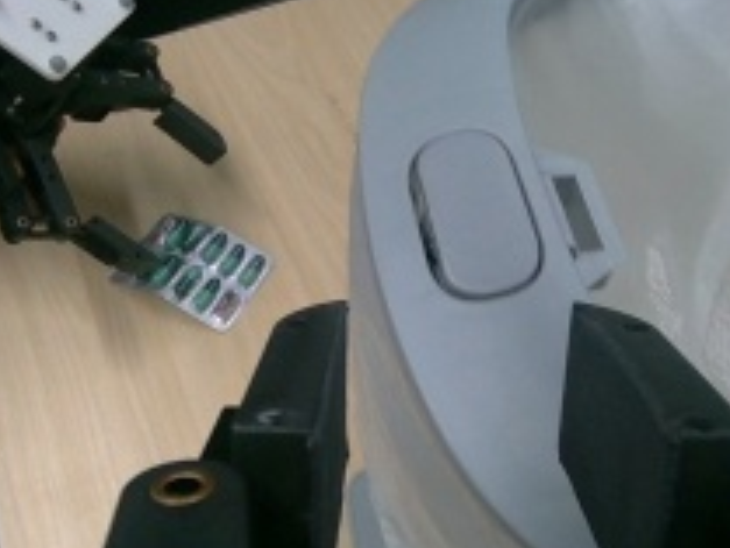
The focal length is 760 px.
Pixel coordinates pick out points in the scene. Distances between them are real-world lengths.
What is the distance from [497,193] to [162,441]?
0.290 meters

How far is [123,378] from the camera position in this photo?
1.342ft

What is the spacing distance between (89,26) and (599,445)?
318mm

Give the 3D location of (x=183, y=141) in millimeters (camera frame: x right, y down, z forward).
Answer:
(-102, -75, 435)

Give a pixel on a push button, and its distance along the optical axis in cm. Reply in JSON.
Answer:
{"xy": [473, 214], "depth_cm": 14.8}

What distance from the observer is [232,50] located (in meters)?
0.555

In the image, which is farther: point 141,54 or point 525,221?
point 141,54

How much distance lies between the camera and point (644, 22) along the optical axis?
22.1cm

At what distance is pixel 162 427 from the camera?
0.393m

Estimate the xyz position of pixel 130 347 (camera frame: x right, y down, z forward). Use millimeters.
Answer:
(-128, 41, 420)

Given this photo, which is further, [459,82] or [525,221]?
[459,82]

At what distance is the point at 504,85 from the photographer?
166mm

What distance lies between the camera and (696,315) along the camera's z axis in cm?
26.3

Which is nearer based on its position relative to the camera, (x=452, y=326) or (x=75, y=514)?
(x=452, y=326)

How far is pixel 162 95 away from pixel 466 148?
303 millimetres

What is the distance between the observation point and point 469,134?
159 millimetres

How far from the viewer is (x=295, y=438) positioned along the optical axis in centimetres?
7.0

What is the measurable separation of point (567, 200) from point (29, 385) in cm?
34.4
